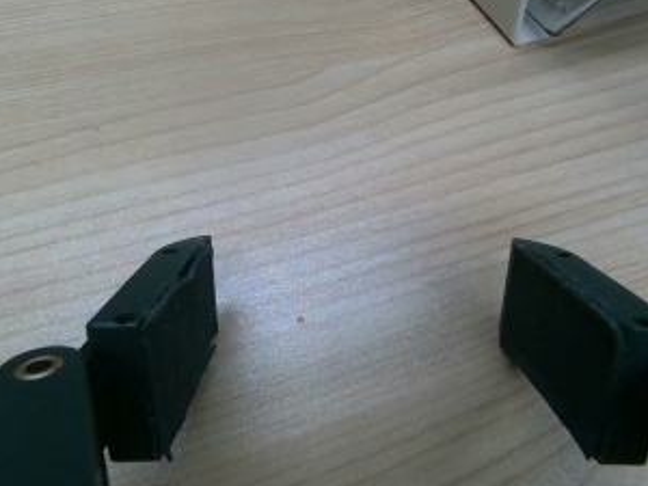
distance camera to the surface at x=255, y=415 - 99 mm.
the surface at x=251, y=186 observed depth - 128 mm.
spatial distance the surface at x=303, y=57 to the surface at x=454, y=48 - 51 mm.
camera-to-surface at x=303, y=57 distance - 154 mm.
